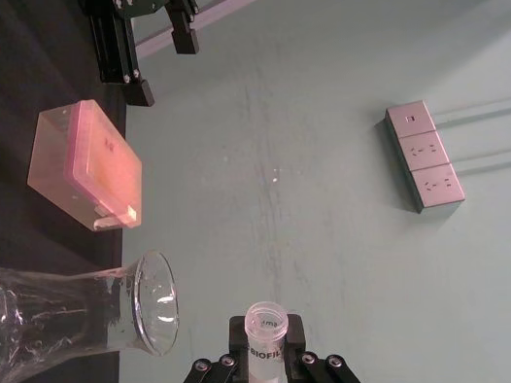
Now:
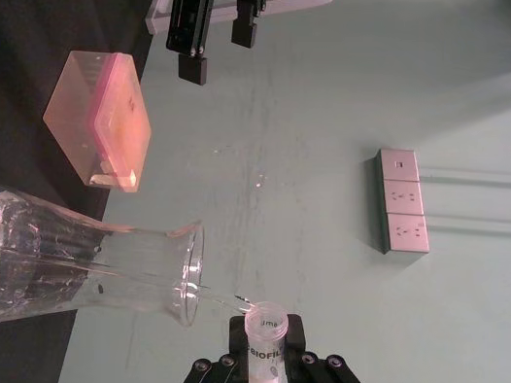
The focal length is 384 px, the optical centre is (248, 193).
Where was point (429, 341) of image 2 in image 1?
[490, 290]
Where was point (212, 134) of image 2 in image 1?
[217, 143]
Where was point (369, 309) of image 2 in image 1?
[418, 273]
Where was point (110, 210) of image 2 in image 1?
[141, 242]
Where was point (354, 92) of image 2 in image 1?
[346, 60]
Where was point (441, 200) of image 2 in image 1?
[465, 142]
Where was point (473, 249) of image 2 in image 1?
out of view
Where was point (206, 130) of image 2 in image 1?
[211, 141]
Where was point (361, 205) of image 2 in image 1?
[383, 170]
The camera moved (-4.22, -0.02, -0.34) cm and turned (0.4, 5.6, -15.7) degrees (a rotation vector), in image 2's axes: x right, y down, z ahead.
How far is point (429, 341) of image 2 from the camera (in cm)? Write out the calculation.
In image 1: (490, 290)
Lens distortion: small
Without the rotation = (490, 290) rotated by (-0.4, -5.6, 15.7) degrees = (408, 342)
Disparity in x = 408 - 429 = -21 px
Pixels from centre = 408 - 248 = 160 px
Depth = (focal length × move right - pixels from centre × move ahead) / disparity = (384 × (-4.22) - 160 × (-0.34)) / (-21) = (-1620.48 - (-54.4)) / (-21) = -1566.08 / (-21) = 74.6 cm
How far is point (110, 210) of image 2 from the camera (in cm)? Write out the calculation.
In image 1: (141, 242)
Lens distortion: small
Without the rotation = (141, 242) rotated by (-0.4, -5.6, 15.7) degrees = (90, 209)
Disparity in x = 90 - 110 = -20 px
Pixels from centre = 90 - 248 = -158 px
Depth = (focal length × move right - pixels from centre × move ahead) / disparity = (384 × (-4.22) - (-158) × (-0.34)) / (-20) = (-1620.48 - 53.72) / (-20) = -1674.2 / (-20) = 83.7 cm
